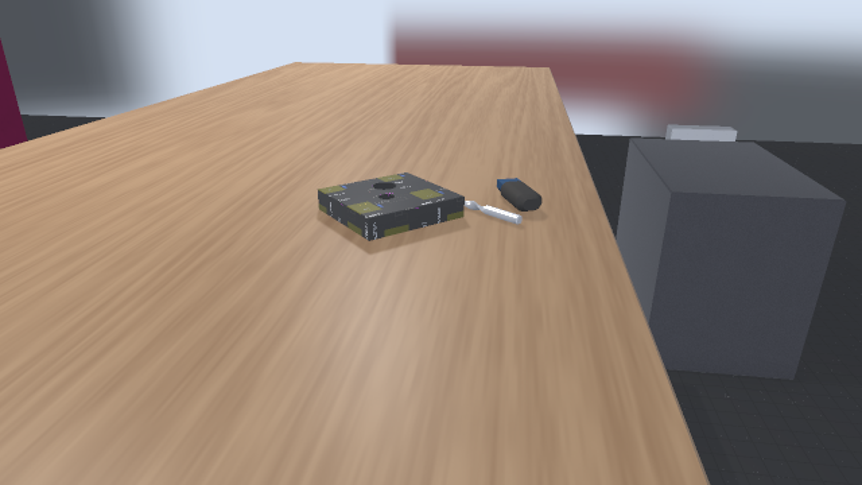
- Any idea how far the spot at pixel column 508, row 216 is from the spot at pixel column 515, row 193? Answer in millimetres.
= 35
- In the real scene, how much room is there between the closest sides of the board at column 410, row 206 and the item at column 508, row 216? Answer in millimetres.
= 9
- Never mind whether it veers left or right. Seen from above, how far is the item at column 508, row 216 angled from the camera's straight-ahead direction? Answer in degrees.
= 45
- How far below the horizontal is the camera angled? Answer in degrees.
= 23
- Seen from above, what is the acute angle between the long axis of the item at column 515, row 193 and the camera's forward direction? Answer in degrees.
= 14
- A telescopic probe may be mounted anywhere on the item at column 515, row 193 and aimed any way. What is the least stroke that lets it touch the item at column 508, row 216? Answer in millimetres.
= 17
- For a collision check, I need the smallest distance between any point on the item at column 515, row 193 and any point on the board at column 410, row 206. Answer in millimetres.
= 44
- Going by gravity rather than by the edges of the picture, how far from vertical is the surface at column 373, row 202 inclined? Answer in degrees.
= 88
